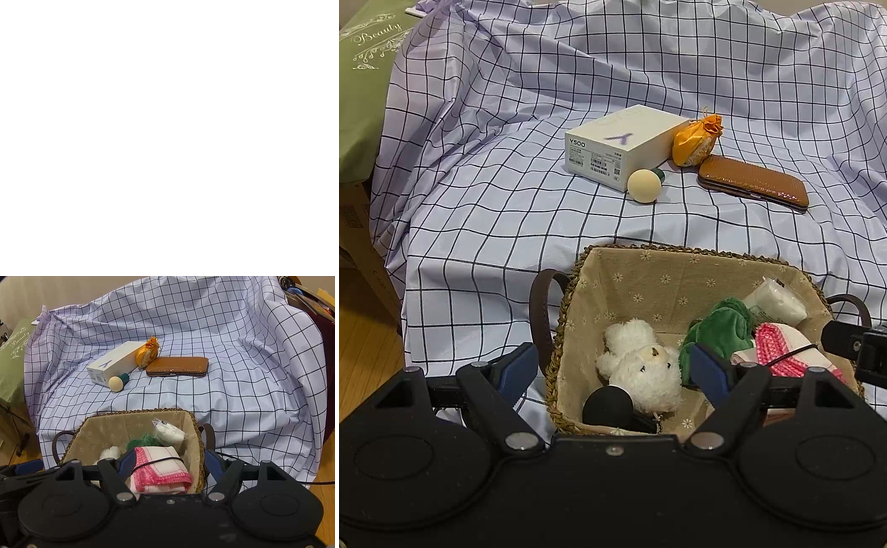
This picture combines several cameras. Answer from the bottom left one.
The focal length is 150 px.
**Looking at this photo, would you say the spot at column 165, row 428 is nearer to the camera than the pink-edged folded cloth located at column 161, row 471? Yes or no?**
no

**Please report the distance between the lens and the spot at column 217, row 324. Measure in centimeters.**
about 48.3 cm

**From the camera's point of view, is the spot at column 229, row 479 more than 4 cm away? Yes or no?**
yes

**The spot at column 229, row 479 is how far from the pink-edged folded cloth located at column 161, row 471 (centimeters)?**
about 14.2 cm

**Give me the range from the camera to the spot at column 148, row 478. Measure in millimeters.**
about 189 mm

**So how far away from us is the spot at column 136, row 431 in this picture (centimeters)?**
about 31.7 cm

